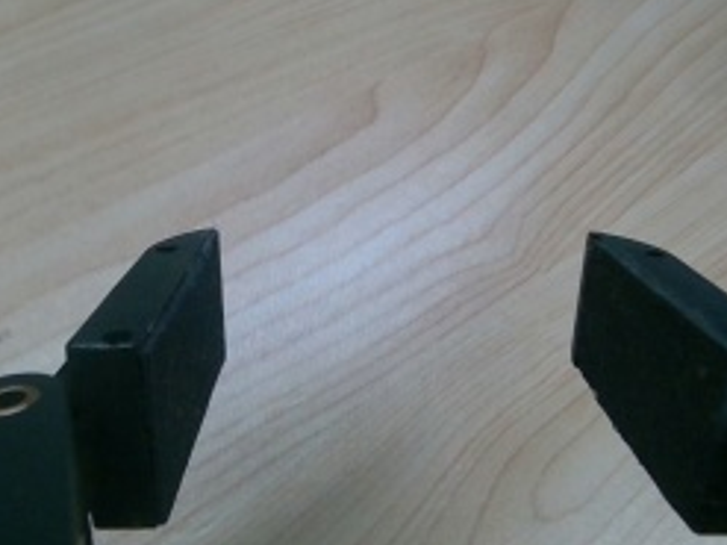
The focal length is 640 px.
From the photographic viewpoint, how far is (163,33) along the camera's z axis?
0.213m

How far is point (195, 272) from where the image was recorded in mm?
89

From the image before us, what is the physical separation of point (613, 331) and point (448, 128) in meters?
0.128

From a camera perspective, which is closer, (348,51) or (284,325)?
(284,325)

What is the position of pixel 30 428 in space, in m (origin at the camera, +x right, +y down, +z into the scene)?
(-0.033, 0.015, 0.062)

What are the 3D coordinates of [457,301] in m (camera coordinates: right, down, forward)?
(0.025, 0.008, 0.176)

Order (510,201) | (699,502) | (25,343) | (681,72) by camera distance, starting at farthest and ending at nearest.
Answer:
1. (681,72)
2. (510,201)
3. (25,343)
4. (699,502)

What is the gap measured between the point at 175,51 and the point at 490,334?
0.138 m

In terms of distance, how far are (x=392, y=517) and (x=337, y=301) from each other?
55 millimetres

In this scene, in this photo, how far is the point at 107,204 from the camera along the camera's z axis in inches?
6.88

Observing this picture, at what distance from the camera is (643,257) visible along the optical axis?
93mm

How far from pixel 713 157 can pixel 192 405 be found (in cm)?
20.4

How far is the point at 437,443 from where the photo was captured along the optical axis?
15.6 cm

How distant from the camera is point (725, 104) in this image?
0.775 feet

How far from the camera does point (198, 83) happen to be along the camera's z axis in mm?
203

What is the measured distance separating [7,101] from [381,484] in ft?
0.512

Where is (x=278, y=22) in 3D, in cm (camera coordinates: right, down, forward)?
(-3.1, -9.0, 22.4)

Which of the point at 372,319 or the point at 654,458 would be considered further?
the point at 372,319

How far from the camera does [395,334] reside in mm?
168

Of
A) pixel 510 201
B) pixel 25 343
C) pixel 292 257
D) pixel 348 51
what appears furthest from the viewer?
pixel 348 51

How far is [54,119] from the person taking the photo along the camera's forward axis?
18.7 centimetres

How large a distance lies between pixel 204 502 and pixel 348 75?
0.142 m

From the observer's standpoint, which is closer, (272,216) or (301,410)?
(301,410)
